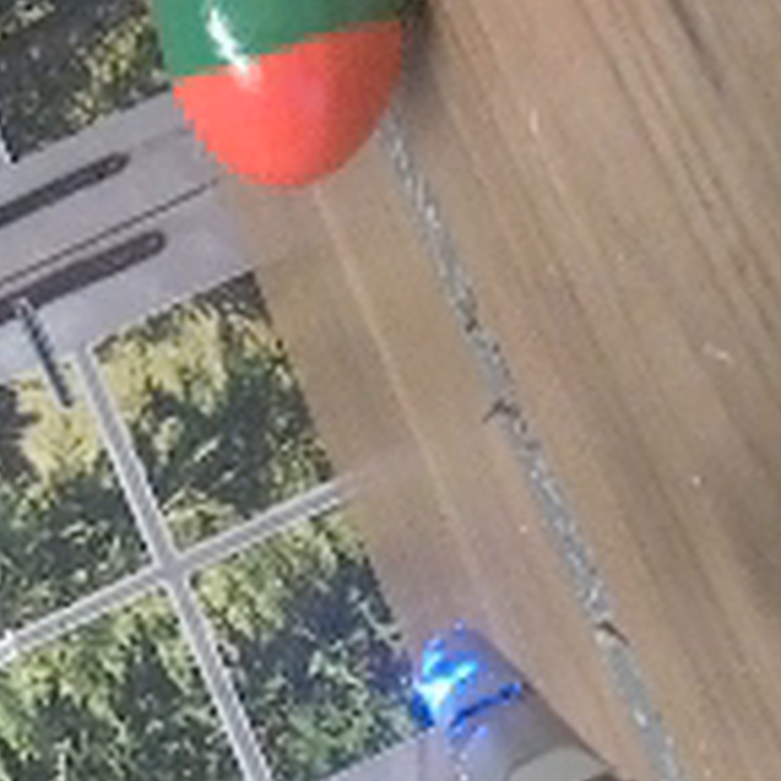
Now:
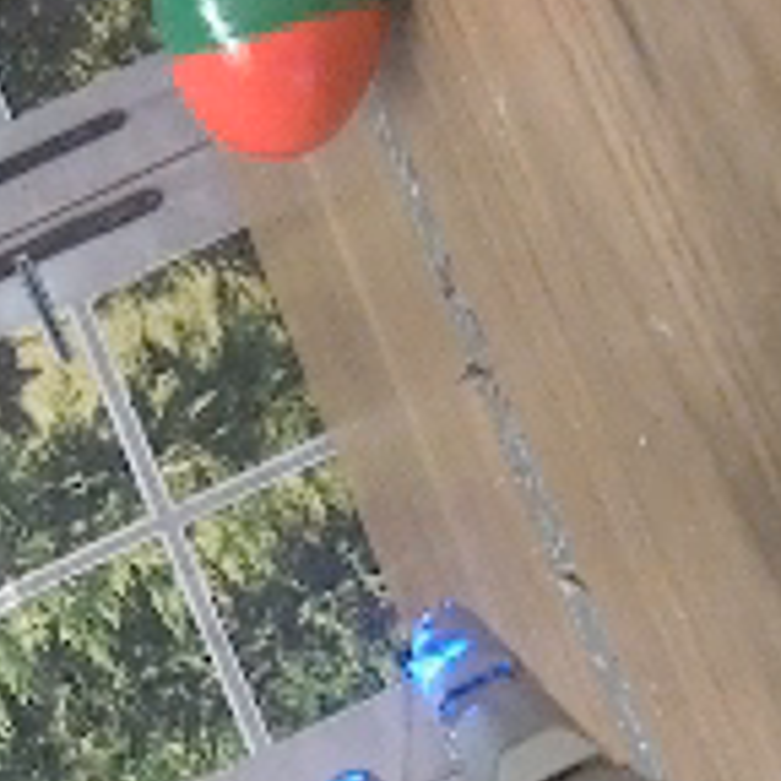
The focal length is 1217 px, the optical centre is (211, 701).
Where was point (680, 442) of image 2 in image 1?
[740, 480]
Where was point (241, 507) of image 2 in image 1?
[247, 555]
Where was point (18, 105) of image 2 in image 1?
[19, 149]
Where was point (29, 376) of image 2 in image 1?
[29, 422]
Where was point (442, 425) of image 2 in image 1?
[462, 468]
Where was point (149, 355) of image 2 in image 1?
[151, 399]
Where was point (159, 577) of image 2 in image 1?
[164, 628]
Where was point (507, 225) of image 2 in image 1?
[538, 251]
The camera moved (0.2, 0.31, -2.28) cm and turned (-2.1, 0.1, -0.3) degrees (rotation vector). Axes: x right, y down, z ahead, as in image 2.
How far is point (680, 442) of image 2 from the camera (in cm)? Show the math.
Match in image 1: (740, 480)
Lens distortion: small, but non-square pixels can throw off triangulation
Estimated depth ≈ 23.8 cm
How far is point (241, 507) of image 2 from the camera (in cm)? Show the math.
Match in image 1: (247, 555)
Lens distortion: small, but non-square pixels can throw off triangulation
Estimated depth ≈ 60.9 cm
